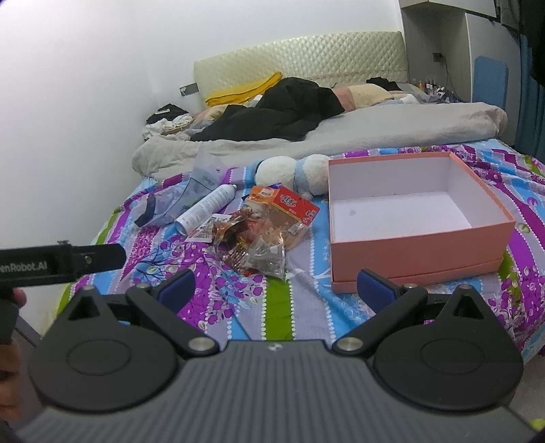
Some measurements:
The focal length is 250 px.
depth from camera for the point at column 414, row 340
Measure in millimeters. 52 mm
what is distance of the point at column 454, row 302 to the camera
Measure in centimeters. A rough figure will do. 7 cm
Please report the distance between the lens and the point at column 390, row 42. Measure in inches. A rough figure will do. 64 in
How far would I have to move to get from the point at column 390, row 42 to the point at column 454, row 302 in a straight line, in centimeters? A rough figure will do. 230 cm
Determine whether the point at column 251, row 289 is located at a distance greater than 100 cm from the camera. no
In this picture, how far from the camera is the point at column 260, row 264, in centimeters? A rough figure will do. 48 cm
